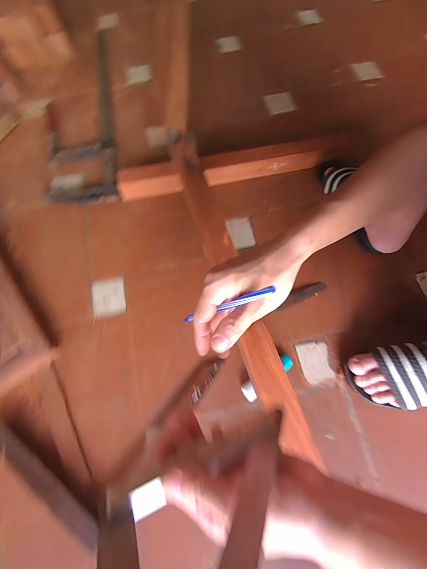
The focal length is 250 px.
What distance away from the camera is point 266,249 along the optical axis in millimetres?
244

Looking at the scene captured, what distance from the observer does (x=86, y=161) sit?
62.8cm

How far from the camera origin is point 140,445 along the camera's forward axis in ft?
1.41

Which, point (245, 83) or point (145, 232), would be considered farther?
point (245, 83)

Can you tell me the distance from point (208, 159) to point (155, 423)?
0.55 metres

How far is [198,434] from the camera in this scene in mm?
251

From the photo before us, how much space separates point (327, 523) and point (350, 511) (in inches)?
1.01

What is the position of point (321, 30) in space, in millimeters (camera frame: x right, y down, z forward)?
(384, -907, 872)

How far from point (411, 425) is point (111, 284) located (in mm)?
625

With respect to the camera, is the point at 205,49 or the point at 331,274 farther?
the point at 205,49

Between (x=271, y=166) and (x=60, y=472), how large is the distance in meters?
0.72

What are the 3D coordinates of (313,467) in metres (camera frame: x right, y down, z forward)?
(0.089, 0.163, 0.224)

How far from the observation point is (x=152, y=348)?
1.525 ft

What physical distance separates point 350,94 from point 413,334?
0.73 m

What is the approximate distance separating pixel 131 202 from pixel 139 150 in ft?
1.06

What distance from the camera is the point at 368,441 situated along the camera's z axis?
17.03 inches

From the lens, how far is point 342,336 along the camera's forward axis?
0.49m

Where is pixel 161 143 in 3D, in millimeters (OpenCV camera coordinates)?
(-135, -367, 646)

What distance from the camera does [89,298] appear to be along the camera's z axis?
0.53 m

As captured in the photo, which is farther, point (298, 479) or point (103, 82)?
point (103, 82)

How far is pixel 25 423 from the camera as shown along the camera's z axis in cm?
43.3

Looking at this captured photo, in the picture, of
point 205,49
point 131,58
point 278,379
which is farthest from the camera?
point 131,58

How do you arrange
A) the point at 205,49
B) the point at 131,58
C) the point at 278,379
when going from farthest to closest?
the point at 131,58 → the point at 205,49 → the point at 278,379
